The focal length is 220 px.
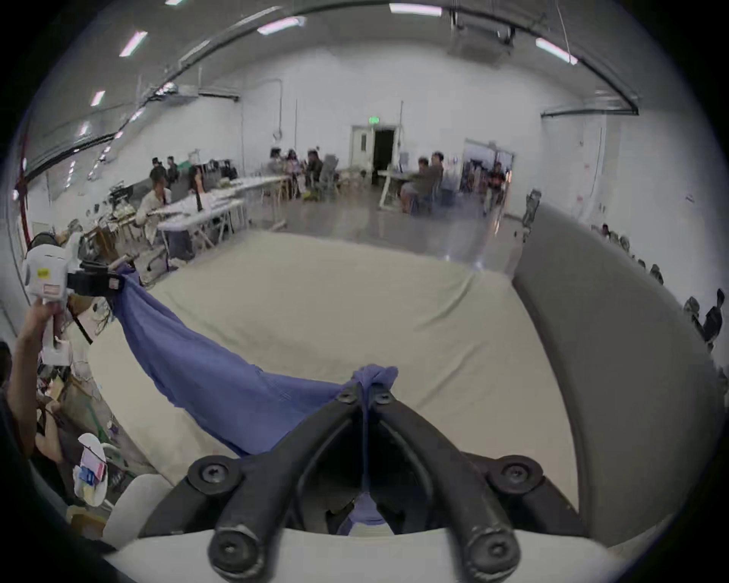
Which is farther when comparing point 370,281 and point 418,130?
point 418,130

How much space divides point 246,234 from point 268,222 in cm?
200.1

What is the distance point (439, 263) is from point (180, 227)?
159.3 cm

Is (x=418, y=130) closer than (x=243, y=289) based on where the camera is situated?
No

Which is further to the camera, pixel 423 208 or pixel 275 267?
pixel 423 208

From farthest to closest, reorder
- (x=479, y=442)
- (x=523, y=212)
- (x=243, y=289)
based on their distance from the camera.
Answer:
(x=523, y=212) → (x=243, y=289) → (x=479, y=442)

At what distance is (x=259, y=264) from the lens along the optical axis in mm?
1086

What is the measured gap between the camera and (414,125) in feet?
16.53

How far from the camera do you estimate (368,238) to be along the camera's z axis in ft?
9.41

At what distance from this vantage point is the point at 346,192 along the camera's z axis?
18.503 ft

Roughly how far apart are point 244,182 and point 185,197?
787 millimetres

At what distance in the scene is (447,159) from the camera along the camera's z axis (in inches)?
212.15

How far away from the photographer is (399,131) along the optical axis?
524.3 cm

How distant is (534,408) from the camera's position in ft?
1.54

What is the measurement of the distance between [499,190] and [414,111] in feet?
11.80

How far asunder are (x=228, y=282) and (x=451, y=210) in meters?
5.41

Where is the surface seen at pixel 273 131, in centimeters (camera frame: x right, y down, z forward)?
(-321.0, -564.8, 583.1)

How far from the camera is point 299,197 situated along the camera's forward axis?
4.71 metres

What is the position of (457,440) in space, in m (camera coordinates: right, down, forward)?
(0.236, 0.376, 0.431)

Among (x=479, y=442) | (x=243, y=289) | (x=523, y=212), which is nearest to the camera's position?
(x=479, y=442)

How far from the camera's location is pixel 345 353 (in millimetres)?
658

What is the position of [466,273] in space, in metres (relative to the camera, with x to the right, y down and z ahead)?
(0.588, -0.103, 1.156)

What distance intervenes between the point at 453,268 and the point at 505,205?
21.531 ft
